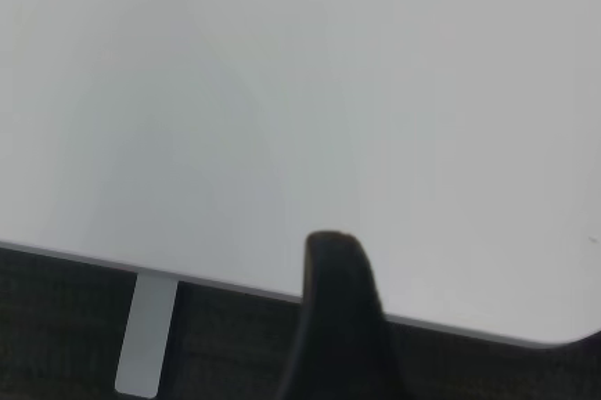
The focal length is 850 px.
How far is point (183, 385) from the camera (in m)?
1.36
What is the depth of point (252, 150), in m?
0.50
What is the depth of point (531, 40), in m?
0.53
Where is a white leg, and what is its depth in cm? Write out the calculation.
Location: (139, 373)
Edges: (126, 332), (166, 339)
Apparent size = sqrt((166 - 126)^2 + (339 - 332)^2) = 41 px
Real size ≈ 6.8 cm
Depth = focal length * real size / apparent size = 850 * 6.8 / 41 = 141.0 cm
